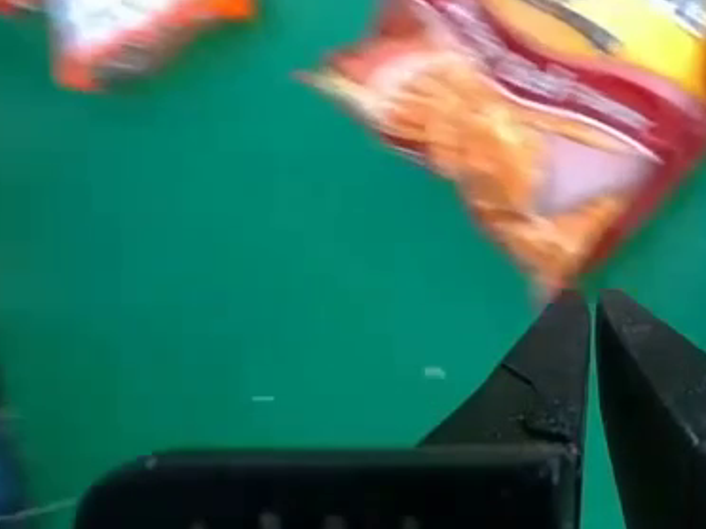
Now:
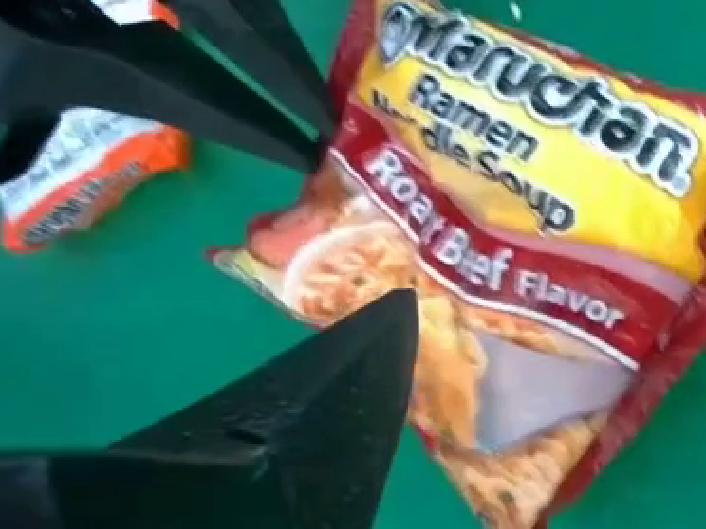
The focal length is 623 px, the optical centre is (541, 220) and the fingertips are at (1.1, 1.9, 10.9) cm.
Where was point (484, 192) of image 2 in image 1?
[548, 26]
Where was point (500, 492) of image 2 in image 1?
[549, 242]
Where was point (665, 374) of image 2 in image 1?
[678, 170]
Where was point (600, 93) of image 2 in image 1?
out of view
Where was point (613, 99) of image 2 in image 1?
out of view
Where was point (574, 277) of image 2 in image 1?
[617, 92]
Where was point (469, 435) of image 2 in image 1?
[526, 203]
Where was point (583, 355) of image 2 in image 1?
[620, 149]
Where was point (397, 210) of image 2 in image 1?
[470, 40]
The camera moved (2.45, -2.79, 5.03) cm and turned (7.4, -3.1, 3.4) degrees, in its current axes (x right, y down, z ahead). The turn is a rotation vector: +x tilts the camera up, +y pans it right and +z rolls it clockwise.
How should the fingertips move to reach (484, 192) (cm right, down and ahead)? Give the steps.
In image 1: (548, 26)
Lens distortion: small
Without the rotation = (548, 26) rotated by (-7.4, 3.1, -3.4) degrees = (572, 110)
Parallax in x = 572 - 484 = 88 px
Pixels from centre = 572 - 541 = 31 px
Depth = (focal length · move right - pixels from centre · move ahead) / parallax = (623 · 2.45 - 31 · 5.03) / 88 = (1526.35 - 155.93) / 88 = 1370.42 / 88 = 15.6 cm
Right of the camera = (x - centre x) · depth / focal length = (484 - 541) · 15.6 / 623 = -1.4 cm
Down from the camera = (y - centre y) · depth / focal length = (192 - 220) · 15.6 / 623 = -0.7 cm
Offset = (right, down, depth) - fingertips = (-1.4, -0.7, 15.6) - (1.1, 1.9, 10.9) = (-2.5, -2.6, 4.7) cm
If I closed now, would that point be between the fingertips? no
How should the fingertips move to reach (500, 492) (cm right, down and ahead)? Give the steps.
In image 1: (549, 242)
Lens distortion: small
Without the rotation = (549, 242) rotated by (-7.4, 3.1, -3.4) degrees = (587, 322)
Parallax in y = 322 - 492 = -170 px
Pixels from centre = 322 - 220 = 102 px
Depth = (focal length · move down - pixels from centre · move ahead) / parallax = (623 · (-2.79) - 102 · 5.03) / (-170) = (-1738.17 - 513.06) / (-170) = -2251.23 / (-170) = 13.2 cm
Right of the camera = (x - centre x) · depth / focal length = (500 - 541) · 13.2 / 623 = -0.9 cm
Down from the camera = (y - centre y) · depth / focal length = (492 - 220) · 13.2 / 623 = 5.8 cm
Offset = (right, down, depth) - fingertips = (-0.9, 5.8, 13.2) - (1.1, 1.9, 10.9) = (-2.0, 3.9, 2.3) cm
If I closed now, would that point be between the fingertips? no
